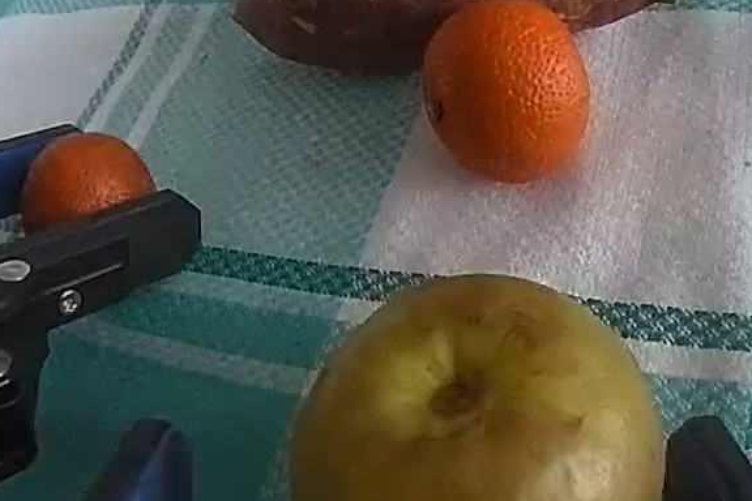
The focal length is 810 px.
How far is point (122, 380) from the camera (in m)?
0.156
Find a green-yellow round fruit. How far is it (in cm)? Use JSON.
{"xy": [479, 445], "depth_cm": 8.5}
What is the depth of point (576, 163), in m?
0.155
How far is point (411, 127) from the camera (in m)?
0.173
